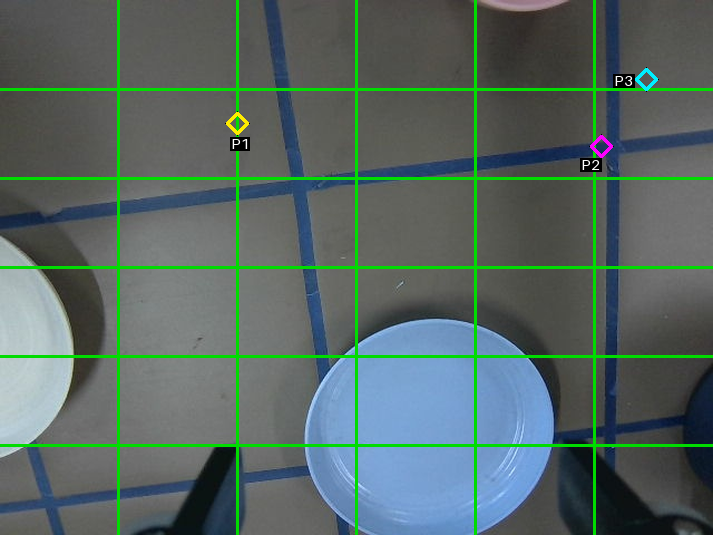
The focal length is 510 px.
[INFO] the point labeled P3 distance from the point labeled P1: 30.3 cm
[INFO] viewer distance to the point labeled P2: 38.9 cm
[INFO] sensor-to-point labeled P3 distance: 37.9 cm
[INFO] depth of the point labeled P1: 37.3 cm
